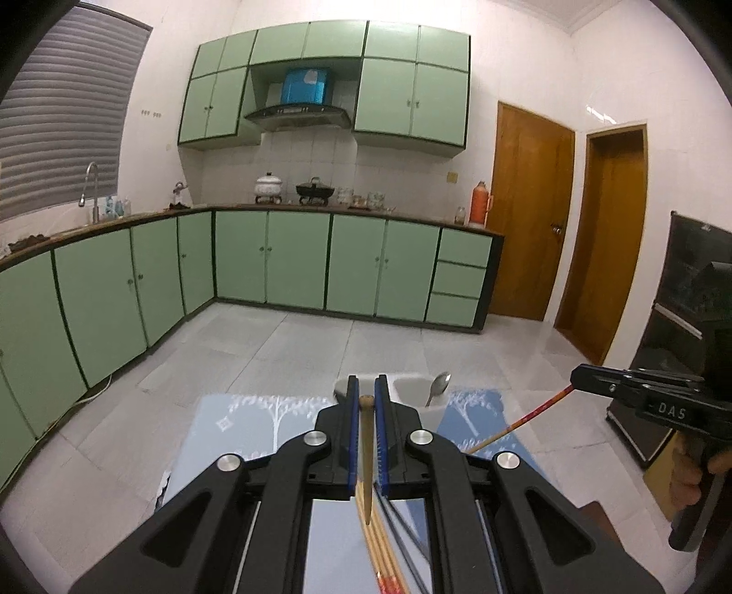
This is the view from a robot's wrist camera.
the point at (x=504, y=188) depth from viewpoint (metres): 2.10
Distance (the point at (x=451, y=236), the point at (x=456, y=346)) (metres): 0.75
further back: the point at (x=565, y=440) or the point at (x=499, y=165): point at (x=499, y=165)
est. distance the point at (x=524, y=98) to the point at (x=504, y=188) (metres): 0.99
dist the point at (x=390, y=244) to the point at (x=499, y=165) (metres): 1.32
